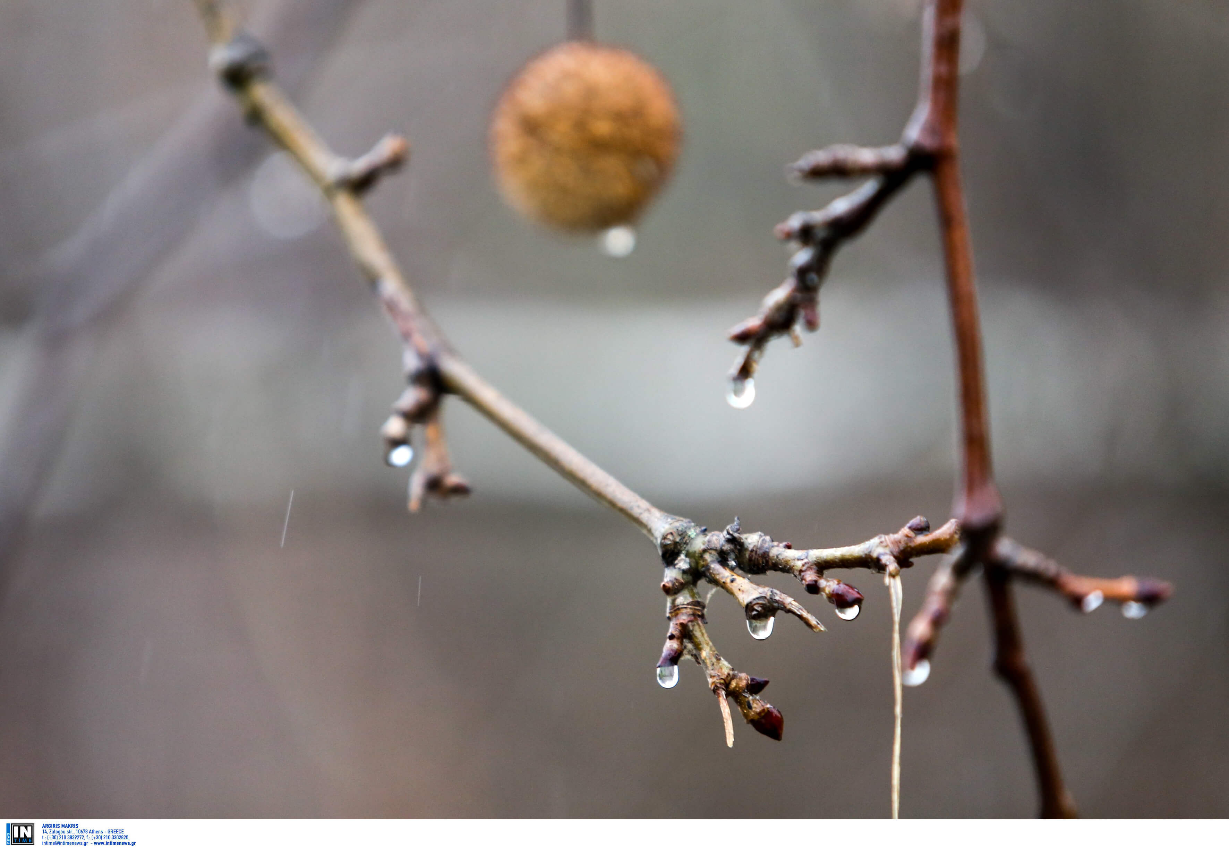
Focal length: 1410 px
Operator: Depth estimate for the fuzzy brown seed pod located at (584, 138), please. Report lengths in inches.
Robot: 7.9
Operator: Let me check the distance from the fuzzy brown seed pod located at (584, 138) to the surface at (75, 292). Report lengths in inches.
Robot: 5.0
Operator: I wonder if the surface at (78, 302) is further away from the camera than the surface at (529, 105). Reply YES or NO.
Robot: YES
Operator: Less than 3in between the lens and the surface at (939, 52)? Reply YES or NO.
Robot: NO
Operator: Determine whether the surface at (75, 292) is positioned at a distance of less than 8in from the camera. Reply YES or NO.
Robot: NO
